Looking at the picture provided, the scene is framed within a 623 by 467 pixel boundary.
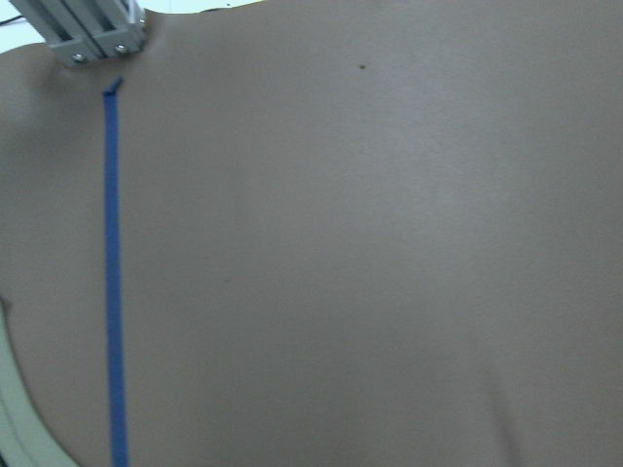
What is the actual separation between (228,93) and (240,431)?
22.5cm

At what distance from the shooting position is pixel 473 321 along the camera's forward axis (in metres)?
0.254

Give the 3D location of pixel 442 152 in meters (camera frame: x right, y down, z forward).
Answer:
(0.084, -0.052, 0.291)

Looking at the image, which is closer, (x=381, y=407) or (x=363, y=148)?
(x=381, y=407)

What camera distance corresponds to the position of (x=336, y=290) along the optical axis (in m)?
0.269

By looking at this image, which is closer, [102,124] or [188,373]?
[188,373]

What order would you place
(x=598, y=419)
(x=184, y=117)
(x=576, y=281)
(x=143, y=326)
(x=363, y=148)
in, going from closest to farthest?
(x=598, y=419), (x=576, y=281), (x=143, y=326), (x=363, y=148), (x=184, y=117)

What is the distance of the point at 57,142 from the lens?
328mm

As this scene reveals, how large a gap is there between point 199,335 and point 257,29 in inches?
9.00

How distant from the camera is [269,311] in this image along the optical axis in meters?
0.269

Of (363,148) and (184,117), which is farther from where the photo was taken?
(184,117)

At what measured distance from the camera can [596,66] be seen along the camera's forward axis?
0.979 feet

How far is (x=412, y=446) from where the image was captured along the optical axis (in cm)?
23.5

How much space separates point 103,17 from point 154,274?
0.184 metres

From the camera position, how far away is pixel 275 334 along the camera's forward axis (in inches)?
10.41

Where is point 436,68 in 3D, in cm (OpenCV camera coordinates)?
(8.6, -11.4, 31.2)

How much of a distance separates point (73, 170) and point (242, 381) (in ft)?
0.632

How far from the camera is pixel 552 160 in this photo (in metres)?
0.281

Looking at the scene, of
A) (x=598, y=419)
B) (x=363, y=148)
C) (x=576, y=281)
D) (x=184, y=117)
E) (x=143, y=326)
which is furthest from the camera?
(x=184, y=117)

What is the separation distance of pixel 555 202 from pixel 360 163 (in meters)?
0.120

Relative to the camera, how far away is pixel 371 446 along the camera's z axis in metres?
0.237

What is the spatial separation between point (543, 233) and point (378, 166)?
0.351 feet

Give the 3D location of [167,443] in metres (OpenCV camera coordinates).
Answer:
(-0.081, 0.118, 0.250)
